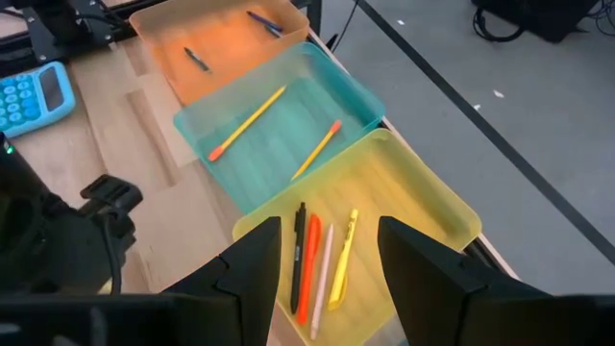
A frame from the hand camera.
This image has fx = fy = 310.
Operator: Who is nearer to the camera, pixel <595, 284> or pixel <487, 90>?
Robot: pixel <595, 284>
Operator: Work out how far pixel <231, 74> is from the camera's viewpoint. Measure in metres.
Robot: 0.53
Operator: is pixel <584, 122> further away than 3 m from cam
Robot: Nope
